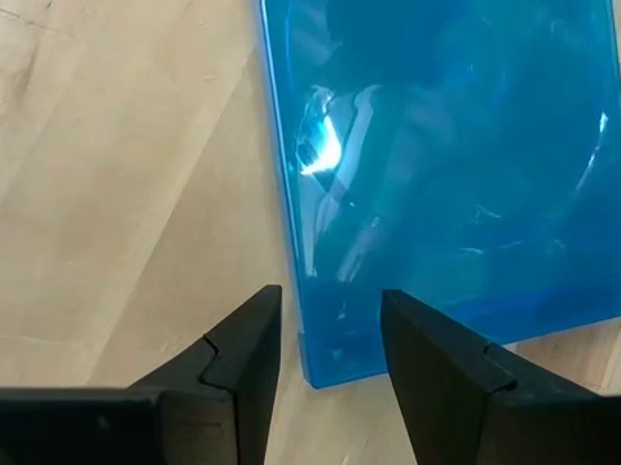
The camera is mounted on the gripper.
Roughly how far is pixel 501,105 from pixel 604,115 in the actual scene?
Roughly 4.5 centimeters

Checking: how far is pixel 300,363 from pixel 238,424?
Roughly 8.7 centimeters

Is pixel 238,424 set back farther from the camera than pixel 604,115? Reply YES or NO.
NO

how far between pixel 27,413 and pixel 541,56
Roughly 18.2 centimeters

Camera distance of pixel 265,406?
Roughly 7.9 centimeters

